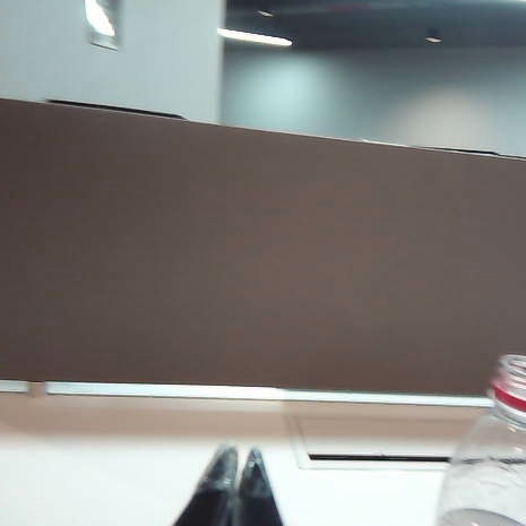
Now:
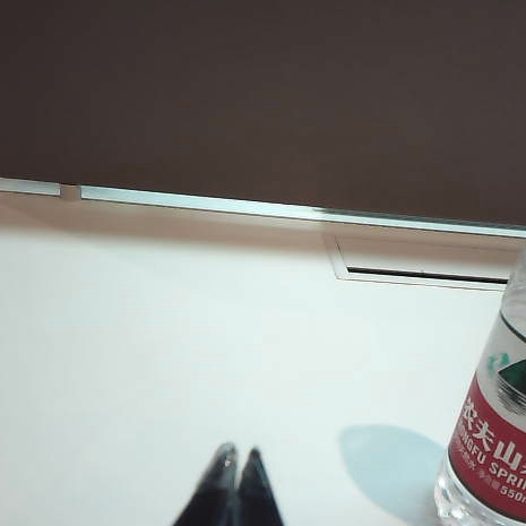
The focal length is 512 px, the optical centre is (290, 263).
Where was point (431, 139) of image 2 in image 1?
[377, 322]
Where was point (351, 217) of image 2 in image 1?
[311, 395]
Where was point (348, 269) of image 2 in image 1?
[310, 457]
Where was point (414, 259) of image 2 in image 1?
[373, 439]
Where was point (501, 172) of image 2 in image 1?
[444, 348]
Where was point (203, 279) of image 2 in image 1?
[164, 481]
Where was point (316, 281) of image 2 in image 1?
[277, 473]
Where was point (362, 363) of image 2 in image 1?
out of view
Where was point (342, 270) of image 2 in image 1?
[304, 459]
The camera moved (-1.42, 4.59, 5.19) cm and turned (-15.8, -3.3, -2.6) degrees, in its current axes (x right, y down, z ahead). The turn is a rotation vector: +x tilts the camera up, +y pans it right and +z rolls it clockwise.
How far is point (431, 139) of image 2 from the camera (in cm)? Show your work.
In image 1: (377, 322)
Lens distortion: small
Without the rotation = (377, 322) rotated by (15.8, 3.3, 2.6) degrees = (409, 184)
Shift in y = 184 - 139 = 45 px
Pixels from centre = 184 - 263 = -79 px
Depth = (focal length · move down - pixels from centre · move ahead) / shift = (512 · 4.59 - (-79) · 5.19) / 45 = (2350.08 - (-410.01)) / 45 = 2760.09 / 45 = 61.3 cm
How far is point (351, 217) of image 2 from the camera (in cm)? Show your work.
In image 1: (311, 395)
Lens distortion: small
Without the rotation = (311, 395) rotated by (15.8, 3.3, 2.6) degrees = (337, 253)
Shift in y = 253 - 217 = 36 px
Pixels from centre = 253 - 263 = -10 px
Depth = (focal length · move down - pixels from centre · move ahead) / shift = (512 · 4.59 - (-10) · 5.19) / 36 = (2350.08 - (-51.9)) / 36 = 2401.98 / 36 = 66.7 cm
